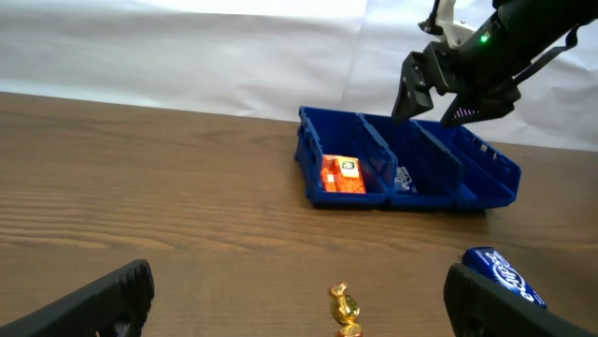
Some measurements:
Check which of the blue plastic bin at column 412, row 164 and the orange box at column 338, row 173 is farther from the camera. the blue plastic bin
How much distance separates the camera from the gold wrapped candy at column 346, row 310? ~26.9 centimeters
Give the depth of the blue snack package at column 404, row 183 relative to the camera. ~45.8 centimeters
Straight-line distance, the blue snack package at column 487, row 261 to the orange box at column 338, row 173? ~19.5 centimeters
